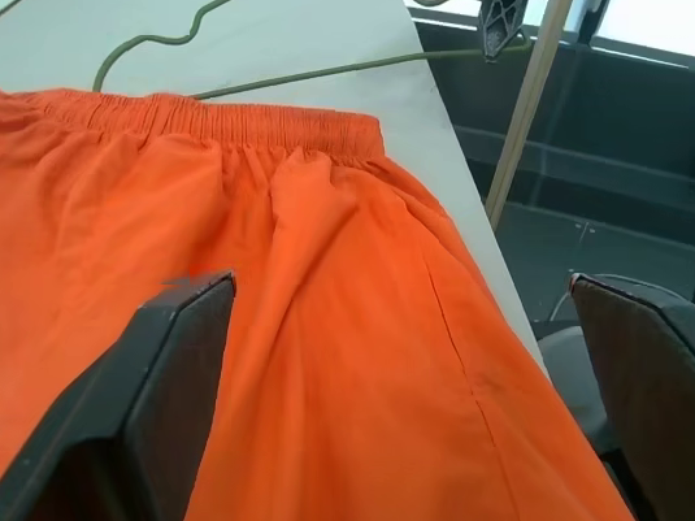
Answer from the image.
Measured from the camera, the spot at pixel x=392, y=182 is 11.8 inches away.
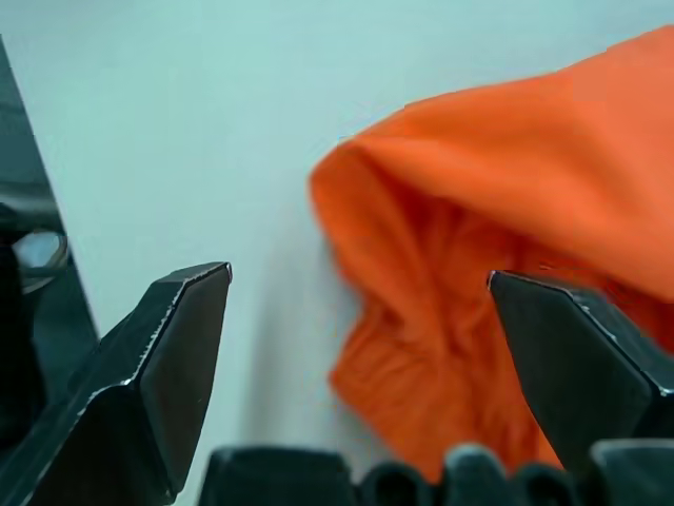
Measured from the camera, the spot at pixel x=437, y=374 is 5.3 inches away.
